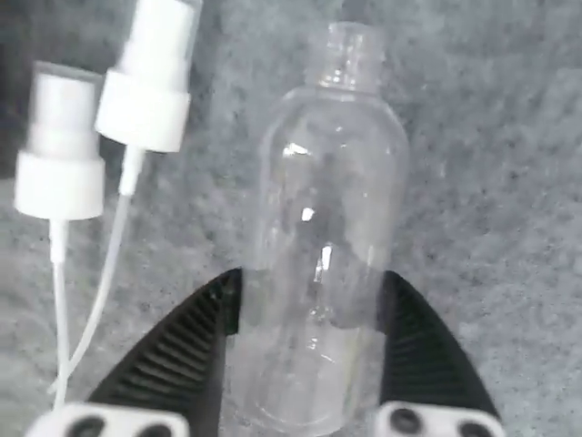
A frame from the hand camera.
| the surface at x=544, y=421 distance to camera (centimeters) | 17 |
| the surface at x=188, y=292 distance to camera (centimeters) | 15 |
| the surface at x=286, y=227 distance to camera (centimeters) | 12 |
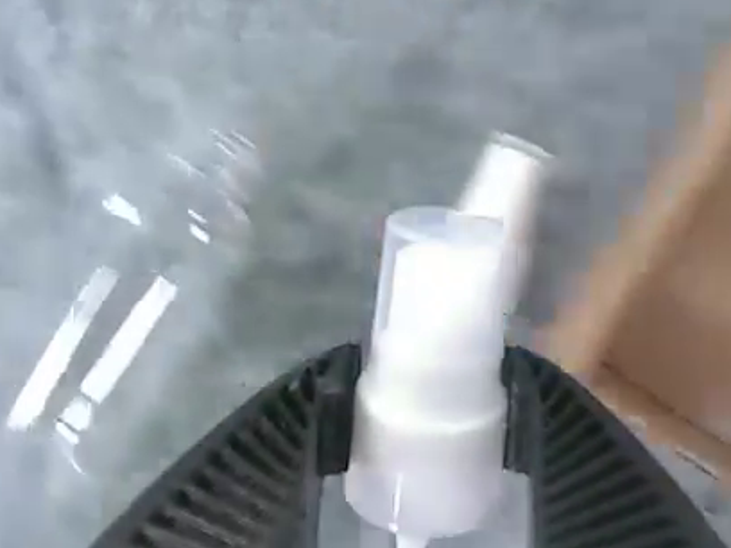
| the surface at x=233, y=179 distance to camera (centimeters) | 24 |
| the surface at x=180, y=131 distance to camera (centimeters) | 24 |
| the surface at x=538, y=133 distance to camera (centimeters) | 22 |
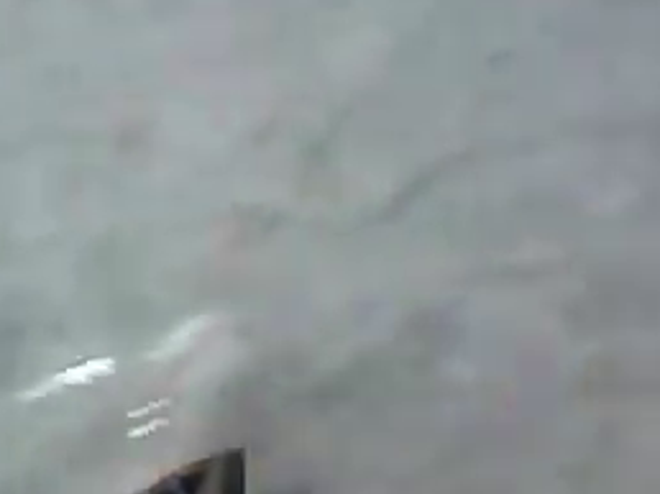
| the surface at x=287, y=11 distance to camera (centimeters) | 34 |
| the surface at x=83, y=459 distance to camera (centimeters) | 29 |
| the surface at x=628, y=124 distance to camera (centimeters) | 32 |
